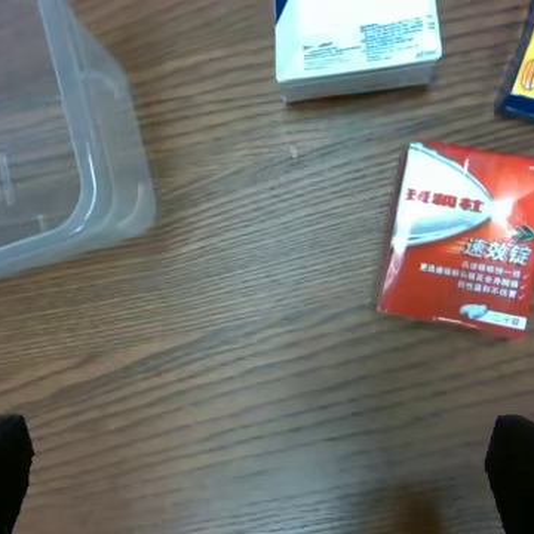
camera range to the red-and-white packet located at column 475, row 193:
23 cm
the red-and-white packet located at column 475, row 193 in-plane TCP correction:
11 cm right; 1 cm up
